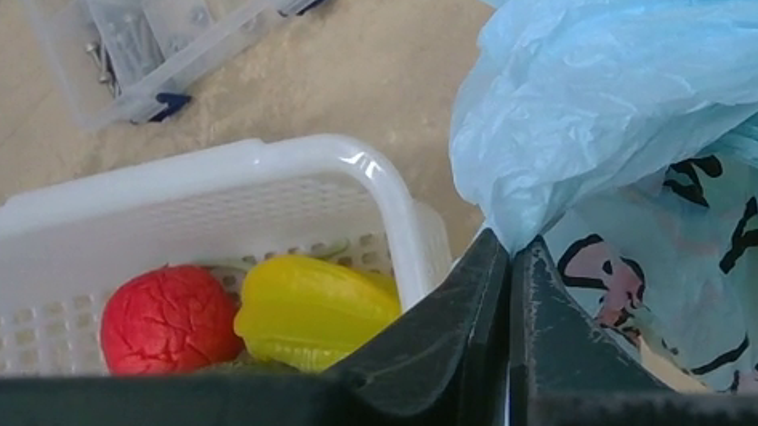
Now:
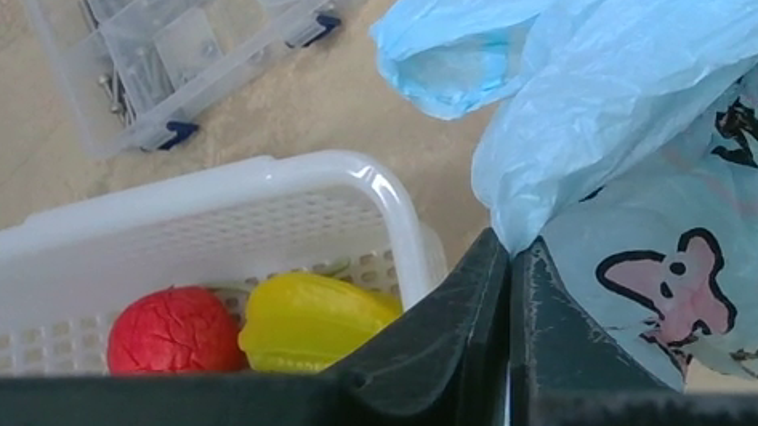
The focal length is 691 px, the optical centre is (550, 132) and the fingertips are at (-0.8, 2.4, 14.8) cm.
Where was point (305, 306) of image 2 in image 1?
[302, 291]
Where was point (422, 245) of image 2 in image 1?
[418, 231]
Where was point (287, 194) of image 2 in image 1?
[279, 179]
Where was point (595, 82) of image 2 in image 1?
[592, 97]
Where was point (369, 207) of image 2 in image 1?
[364, 191]
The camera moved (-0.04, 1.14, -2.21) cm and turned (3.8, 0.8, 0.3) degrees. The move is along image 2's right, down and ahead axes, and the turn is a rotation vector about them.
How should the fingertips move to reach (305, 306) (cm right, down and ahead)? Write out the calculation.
In image 1: (302, 291)
Lens distortion: small
Without the rotation = (302, 291) rotated by (-3.8, -0.8, -0.3) degrees = (287, 342)
Disparity in y = 342 − 306 = 36 px
Pixels from centre = 342 − 132 = 210 px
Depth = (focal length × move down − pixels from centre × move ahead) ÷ disparity = (691 × 1.14 − 210 × (-2.21)) ÷ 36 = (787.74 − (-464.1)) ÷ 36 = 1251.84 ÷ 36 = 34.8 cm
Right of the camera = (x − centre x) × depth ÷ focal length = (305 − 550) × 34.8 ÷ 691 = -12.3 cm
Down from the camera = (y − centre y) × depth ÷ focal length = (306 − 132) × 34.8 ÷ 691 = 8.8 cm
From the fingertips = (right, down, depth) − fingertips = (-12.3, 8.8, 34.8) − (-0.8, 2.4, 14.8) = (-11.5, 6.4, 20.0) cm
Between the fingers? no
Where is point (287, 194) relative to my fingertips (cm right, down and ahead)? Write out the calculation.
In image 1: (279, 179)
Lens distortion: small
Without the rotation = (279, 179) rotated by (-3.8, -0.8, -0.3) degrees = (266, 227)
Disparity in y = 227 − 194 = 33 px
Pixels from centre = 227 − 132 = 95 px
Depth = (focal length × move down − pixels from centre × move ahead) ÷ disparity = (691 × 1.14 − 95 × (-2.21)) ÷ 33 = (787.74 − (-209.95)) ÷ 33 = 997.69 ÷ 33 = 30.2 cm
Right of the camera = (x − centre x) × depth ÷ focal length = (287 − 550) × 30.2 ÷ 691 = -11.5 cm
Down from the camera = (y − centre y) × depth ÷ focal length = (194 − 132) × 30.2 ÷ 691 = 2.7 cm
From the fingertips = (right, down, depth) − fingertips = (-11.5, 2.7, 30.2) − (-0.8, 2.4, 14.8) = (-10.7, 0.3, 15.4) cm
Between the fingers? no
